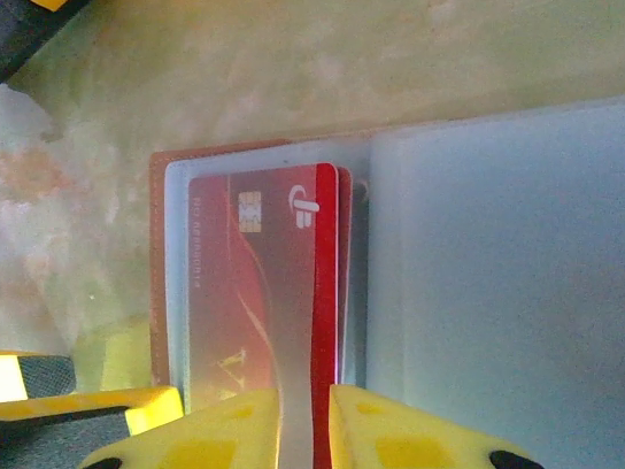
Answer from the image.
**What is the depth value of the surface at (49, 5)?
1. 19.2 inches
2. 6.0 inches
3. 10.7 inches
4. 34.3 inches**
2. 6.0 inches

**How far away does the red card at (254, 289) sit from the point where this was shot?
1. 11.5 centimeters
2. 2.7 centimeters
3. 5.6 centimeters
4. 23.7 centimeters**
1. 11.5 centimeters

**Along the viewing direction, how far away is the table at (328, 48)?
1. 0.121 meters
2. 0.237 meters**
1. 0.121 meters

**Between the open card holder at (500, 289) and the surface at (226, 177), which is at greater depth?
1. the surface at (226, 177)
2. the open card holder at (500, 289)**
1. the surface at (226, 177)

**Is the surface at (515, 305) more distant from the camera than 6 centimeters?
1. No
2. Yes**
2. Yes

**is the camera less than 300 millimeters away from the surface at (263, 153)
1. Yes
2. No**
1. Yes

